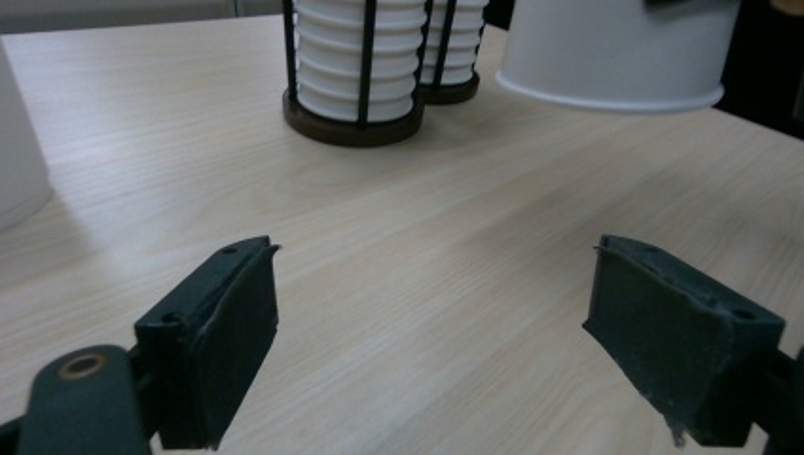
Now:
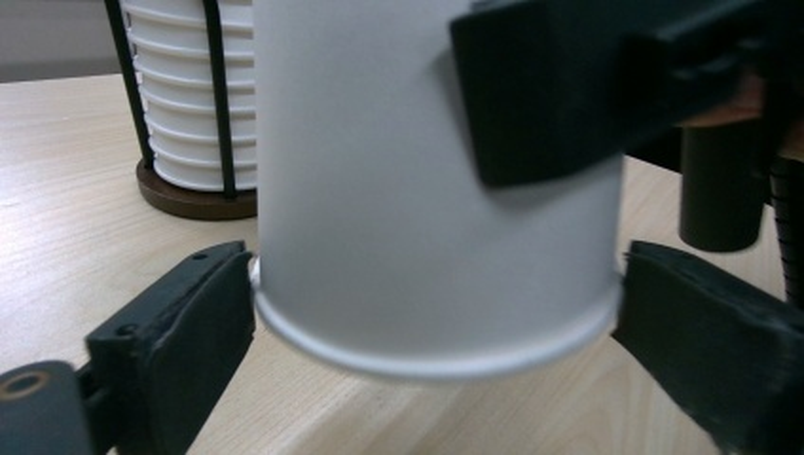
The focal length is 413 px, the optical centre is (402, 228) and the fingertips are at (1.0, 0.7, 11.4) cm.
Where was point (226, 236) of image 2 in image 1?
[357, 160]
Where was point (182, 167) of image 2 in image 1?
[324, 98]
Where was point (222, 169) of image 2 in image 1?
[359, 102]
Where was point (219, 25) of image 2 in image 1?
out of view
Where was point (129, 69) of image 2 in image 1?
[289, 8]
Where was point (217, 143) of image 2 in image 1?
[358, 78]
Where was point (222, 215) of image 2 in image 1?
[356, 142]
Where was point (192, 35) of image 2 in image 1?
out of view
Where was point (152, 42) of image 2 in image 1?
out of view
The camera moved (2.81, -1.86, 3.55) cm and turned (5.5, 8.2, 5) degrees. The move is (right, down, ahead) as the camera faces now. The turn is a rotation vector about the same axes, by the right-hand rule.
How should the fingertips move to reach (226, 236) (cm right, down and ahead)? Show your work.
In image 1: (357, 160)
Lens distortion: small
With the camera's turn undone = (357, 160) rotated by (-5.5, -8.2, -5) degrees = (292, 206)
Disparity in x = 292 − 226 = 66 px
Pixels from centre = 292 − 402 = -110 px
Depth = (focal length × move right − pixels from centre × move ahead) ÷ disparity = (413 × 2.81 − (-110) × 3.55) ÷ 66 = (1160.53 − (-390.5)) ÷ 66 = 1551.03 ÷ 66 = 23.5 cm
Right of the camera = (x − centre x) × depth ÷ focal length = (226 − 402) × 23.5 ÷ 413 = -10.0 cm
Down from the camera = (y − centre y) × depth ÷ focal length = (236 − 228) × 23.5 ÷ 413 = 0.5 cm
From the fingertips = (right, down, depth) − fingertips = (-10.0, 0.5, 23.5) − (1.0, 0.7, 11.4) = (-11.0, -0.2, 12.1) cm
Would the fingertips close on that exact spot? no
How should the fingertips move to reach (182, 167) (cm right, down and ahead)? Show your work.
In image 1: (324, 98)
Lens distortion: small
With the camera's turn undone = (324, 98) rotated by (-5.5, -8.2, -5) degrees = (254, 146)
Disparity in x = 254 − 182 = 72 px
Pixels from centre = 254 − 402 = -148 px
Depth = (focal length × move right − pixels from centre × move ahead) ÷ disparity = (413 × 2.81 − (-148) × 3.55) ÷ 72 = (1160.53 − (-525.4)) ÷ 72 = 1685.93 ÷ 72 = 23.4 cm
Right of the camera = (x − centre x) × depth ÷ focal length = (182 − 402) × 23.4 ÷ 413 = -12.5 cm
Down from the camera = (y − centre y) × depth ÷ focal length = (167 − 228) × 23.4 ÷ 413 = -3.5 cm
From the fingertips = (right, down, depth) − fingertips = (-12.5, -3.5, 23.4) − (1.0, 0.7, 11.4) = (-13.5, -4.2, 12.0) cm
Would the fingertips close on that exact spot? no
